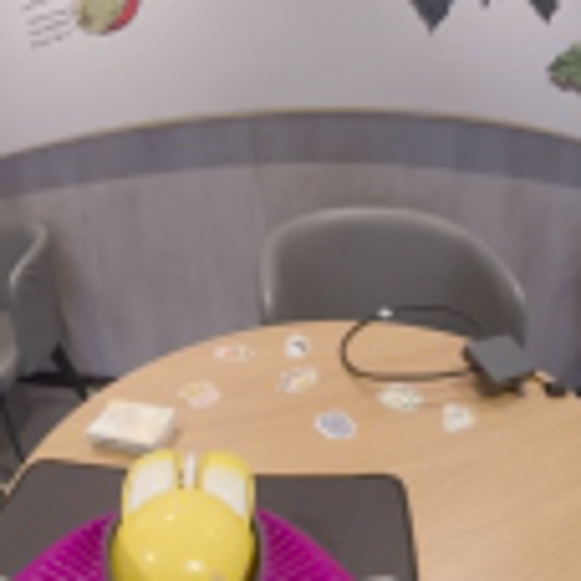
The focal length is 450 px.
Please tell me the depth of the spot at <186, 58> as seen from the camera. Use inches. Approx. 46.2 inches.
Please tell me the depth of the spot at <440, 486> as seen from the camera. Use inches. Approx. 11.7 inches.
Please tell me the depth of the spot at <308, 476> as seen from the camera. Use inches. Approx. 11.9 inches.
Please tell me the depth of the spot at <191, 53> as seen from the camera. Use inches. Approx. 45.9 inches.
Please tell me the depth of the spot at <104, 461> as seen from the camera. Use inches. Approx. 12.6 inches.
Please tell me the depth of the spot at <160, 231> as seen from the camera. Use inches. Approx. 57.1 inches.
